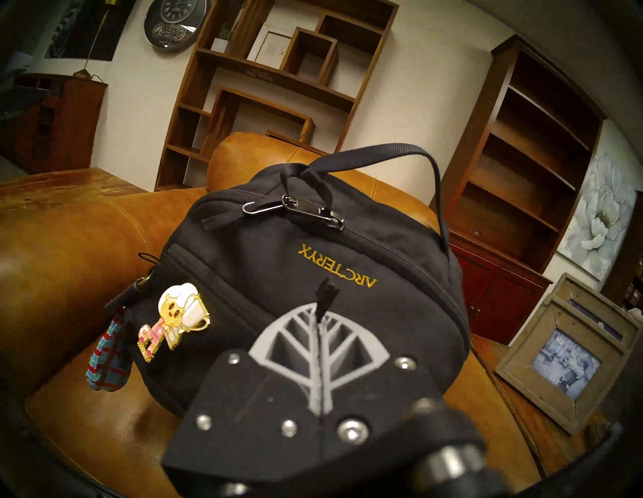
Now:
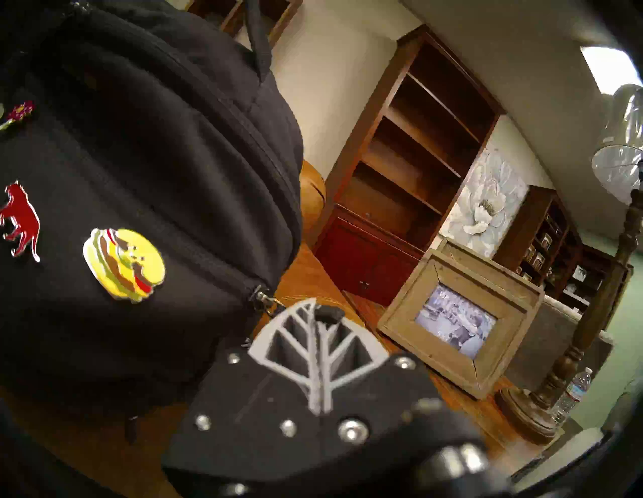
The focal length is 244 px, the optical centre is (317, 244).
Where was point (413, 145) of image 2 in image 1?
[522, 159]
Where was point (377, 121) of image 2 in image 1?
[483, 139]
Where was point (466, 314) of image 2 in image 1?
[576, 358]
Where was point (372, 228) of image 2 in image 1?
[484, 252]
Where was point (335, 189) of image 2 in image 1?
[442, 212]
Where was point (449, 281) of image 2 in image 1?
[565, 327]
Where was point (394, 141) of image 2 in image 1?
[502, 156]
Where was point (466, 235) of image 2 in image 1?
[583, 251]
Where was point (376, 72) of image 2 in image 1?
[475, 87]
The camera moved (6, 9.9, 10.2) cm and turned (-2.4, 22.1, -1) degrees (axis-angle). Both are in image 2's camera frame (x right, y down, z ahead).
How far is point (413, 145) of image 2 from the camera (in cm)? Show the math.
Same point in image 1: (522, 159)
Lens distortion: too large to triangulate
Estimated depth ~ 171.7 cm
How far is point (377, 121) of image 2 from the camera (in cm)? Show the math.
Same point in image 1: (483, 139)
Lens distortion: too large to triangulate
Estimated depth ~ 146.7 cm
